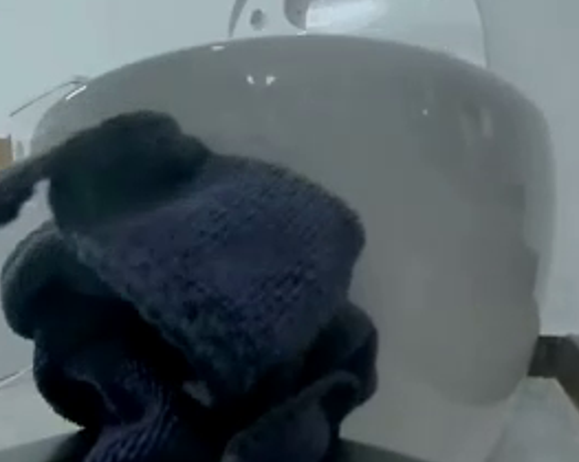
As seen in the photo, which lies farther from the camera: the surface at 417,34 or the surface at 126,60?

The surface at 126,60

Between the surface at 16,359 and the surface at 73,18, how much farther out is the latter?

39.3 centimetres

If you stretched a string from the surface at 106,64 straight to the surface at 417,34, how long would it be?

88.7 centimetres

